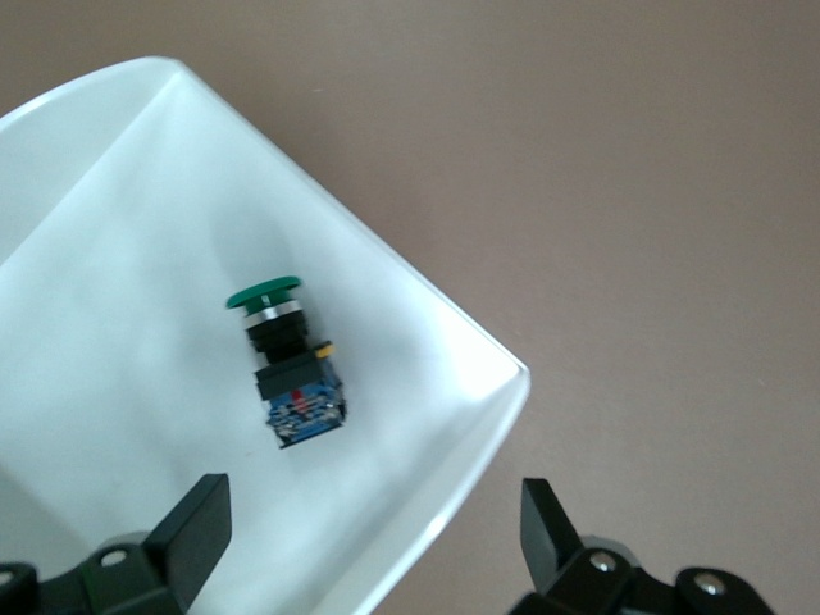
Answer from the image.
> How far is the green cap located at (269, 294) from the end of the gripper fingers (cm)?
Approx. 12.1 cm.
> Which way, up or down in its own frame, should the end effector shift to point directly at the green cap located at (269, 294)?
Up.
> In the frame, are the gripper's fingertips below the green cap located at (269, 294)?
Yes.
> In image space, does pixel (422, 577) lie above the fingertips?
No.
